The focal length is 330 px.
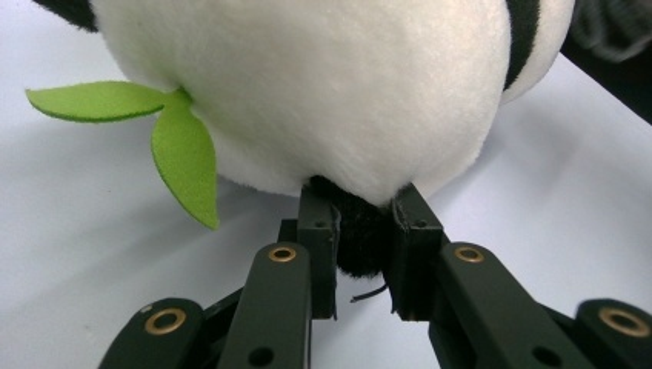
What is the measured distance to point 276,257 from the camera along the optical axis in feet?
0.23

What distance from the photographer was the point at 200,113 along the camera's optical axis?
0.296ft

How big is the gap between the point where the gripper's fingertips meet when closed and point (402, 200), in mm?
29

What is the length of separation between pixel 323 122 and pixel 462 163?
48 mm

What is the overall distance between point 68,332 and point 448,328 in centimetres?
11.1

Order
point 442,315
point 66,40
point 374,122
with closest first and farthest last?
point 442,315
point 374,122
point 66,40

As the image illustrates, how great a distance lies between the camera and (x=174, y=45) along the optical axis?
9.4 cm

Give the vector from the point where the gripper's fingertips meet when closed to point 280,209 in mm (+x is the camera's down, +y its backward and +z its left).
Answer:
(4, -39, 30)

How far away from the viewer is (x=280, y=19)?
0.08 m

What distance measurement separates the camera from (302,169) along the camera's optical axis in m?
0.09

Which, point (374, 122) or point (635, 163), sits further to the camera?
point (635, 163)

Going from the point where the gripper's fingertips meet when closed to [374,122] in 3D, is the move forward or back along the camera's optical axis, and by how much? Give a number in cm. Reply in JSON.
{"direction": "back", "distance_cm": 2.2}

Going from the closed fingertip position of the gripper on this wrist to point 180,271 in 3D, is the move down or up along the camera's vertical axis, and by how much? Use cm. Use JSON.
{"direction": "down", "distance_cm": 2.5}

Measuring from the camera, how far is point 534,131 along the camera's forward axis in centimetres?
28.7

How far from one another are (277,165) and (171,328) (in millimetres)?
50

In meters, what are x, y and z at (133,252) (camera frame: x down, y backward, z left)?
(0.025, -0.120, 0.070)

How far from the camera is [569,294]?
19.5cm

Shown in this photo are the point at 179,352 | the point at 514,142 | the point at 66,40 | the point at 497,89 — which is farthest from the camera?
the point at 514,142

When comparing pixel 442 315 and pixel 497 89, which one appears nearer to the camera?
pixel 442 315

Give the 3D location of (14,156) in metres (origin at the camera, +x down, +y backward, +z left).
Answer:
(-0.011, -0.122, 0.114)

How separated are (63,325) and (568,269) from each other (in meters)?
0.26

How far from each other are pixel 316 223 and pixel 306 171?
1.8 centimetres

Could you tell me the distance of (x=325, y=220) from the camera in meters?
0.08

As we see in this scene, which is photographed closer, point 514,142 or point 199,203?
point 199,203

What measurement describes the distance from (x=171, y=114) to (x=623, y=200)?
35.5 centimetres

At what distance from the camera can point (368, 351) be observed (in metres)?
0.13

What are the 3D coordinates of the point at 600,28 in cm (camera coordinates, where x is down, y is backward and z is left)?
(-9.3, -19.7, -16.3)
